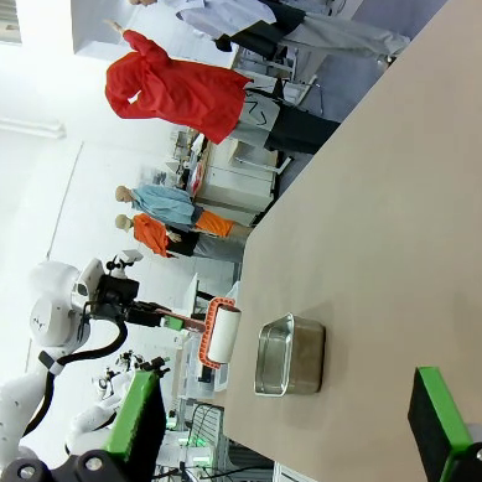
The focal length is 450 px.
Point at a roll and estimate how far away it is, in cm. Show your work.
Location: (227, 317)
Edges: (217, 362), (230, 309)
Span in the image = sqrt((230 - 217)**2 + (362 - 309)**2) = 55 px
Real span ~ 10.5 cm
Distance from the camera = focal length * real span / span in the image = 450 * 10.5 / 55 = 85.9 cm
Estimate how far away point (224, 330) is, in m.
0.81
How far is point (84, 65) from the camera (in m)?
4.08
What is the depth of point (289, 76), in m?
4.20
